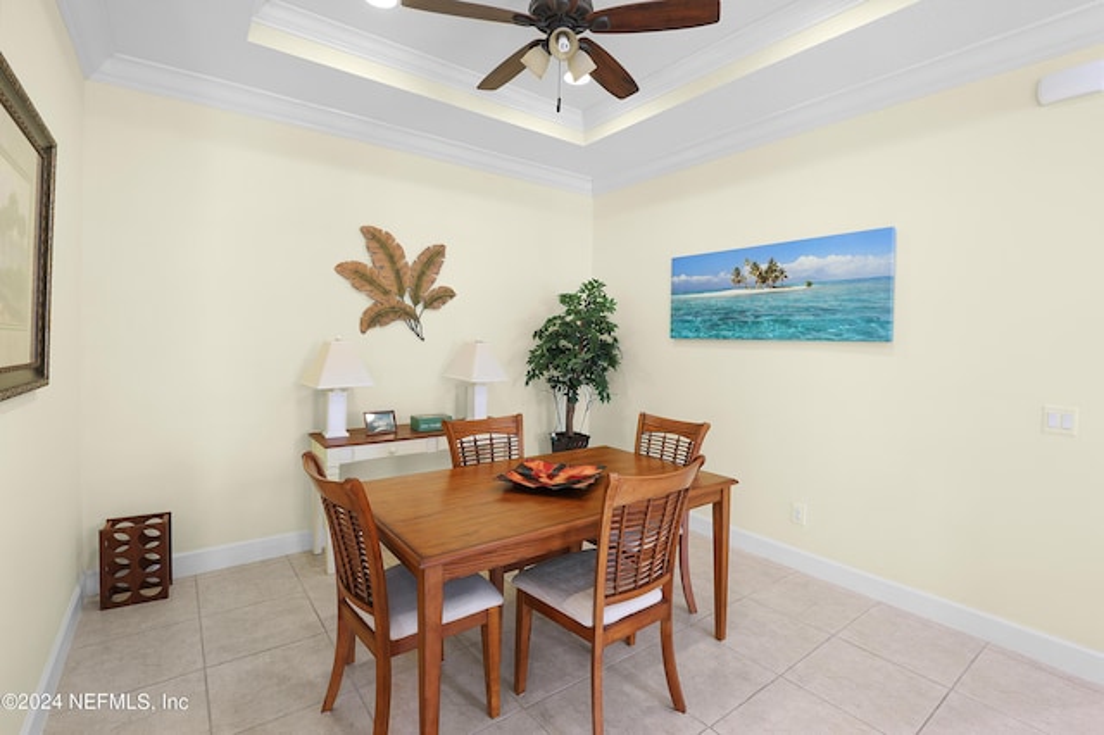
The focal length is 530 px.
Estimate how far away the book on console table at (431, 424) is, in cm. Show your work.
Edges: (410, 420), (451, 419)
Real size ≈ 26.4 cm
Size in pixels = √((451 - 410)² + (420 - 419)²) = 41 px
Depth = focal length · real size / size in pixels = 530 · 26.4 / 41 = 341.3 cm
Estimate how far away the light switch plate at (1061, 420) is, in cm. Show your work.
Edges: (1041, 420), (1077, 420)
Real size ≈ 15.4 cm
Size in pixels = 1077 - 1041 = 36 px
Depth = focal length · real size / size in pixels = 530 · 15.4 / 36 = 226.7 cm
